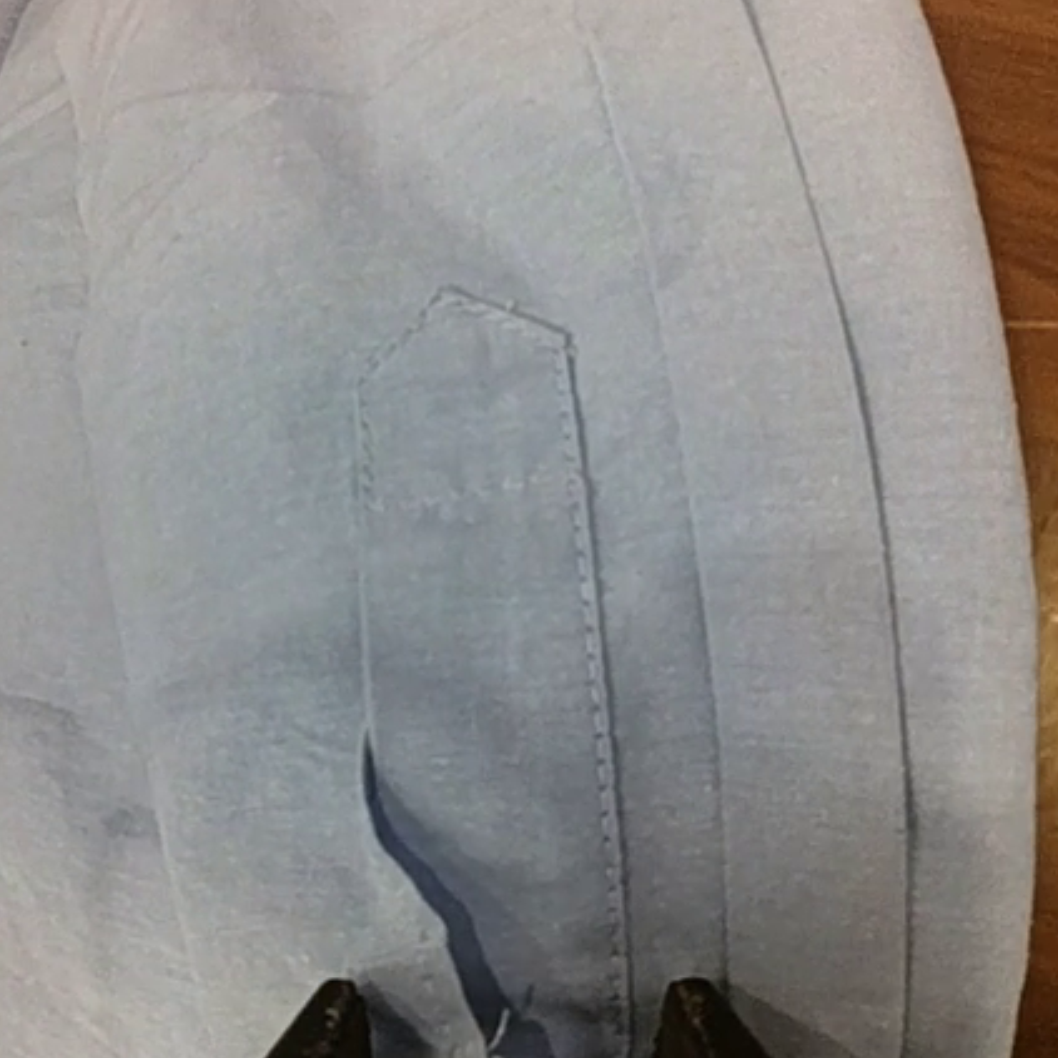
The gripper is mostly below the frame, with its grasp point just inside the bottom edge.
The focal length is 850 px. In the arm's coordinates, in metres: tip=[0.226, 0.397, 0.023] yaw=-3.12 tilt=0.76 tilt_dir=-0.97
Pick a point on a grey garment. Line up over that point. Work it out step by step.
Grey garment: at (424, 540)
Where the gripper would land: (539, 1011)
Gap right in the image ≈ -0.016 m
Gap up in the image ≈ 0.062 m
Image right, in the arm's axes = (cos(yaw), sin(yaw)) = (cos(-3.12), sin(-3.12)) = (-1.000, -0.022)
Image up, in the arm's axes = (-sin(yaw), cos(yaw)) = (0.022, -1.000)
Move = gap right × image right + gap up × image up = -0.016 × (-1.000, -0.022) + 0.062 × (0.022, -1.000) = (0.017, -0.062) m
New position = tip + move = (0.226, 0.397) + (0.017, -0.062) = (0.243, 0.335) m
Distance to move = √(0.017² + (-0.062)²) = 0.064 m
Lined up to begin with (within 0.02 m)? 0.064 ≥ 0.02, so no
